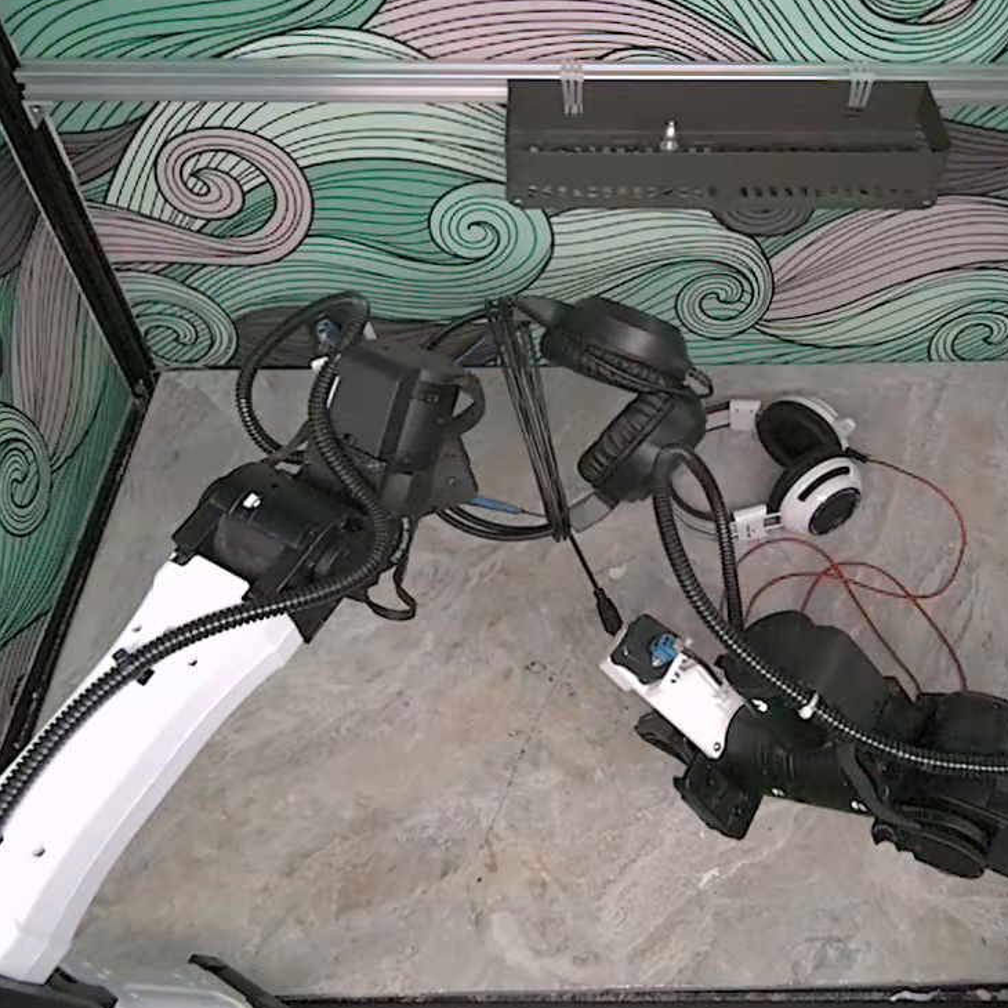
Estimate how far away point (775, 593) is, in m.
1.042
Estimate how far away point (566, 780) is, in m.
0.911
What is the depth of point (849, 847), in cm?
87.4
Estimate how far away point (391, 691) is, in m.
0.969
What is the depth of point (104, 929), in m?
0.823
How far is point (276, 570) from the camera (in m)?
0.470
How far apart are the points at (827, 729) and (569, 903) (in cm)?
43.4
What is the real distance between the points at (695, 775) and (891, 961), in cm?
34.6
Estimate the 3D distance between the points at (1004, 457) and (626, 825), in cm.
62.9
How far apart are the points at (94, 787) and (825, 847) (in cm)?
64.9
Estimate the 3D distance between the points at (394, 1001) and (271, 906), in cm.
12.8
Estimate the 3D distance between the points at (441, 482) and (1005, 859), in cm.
39.0
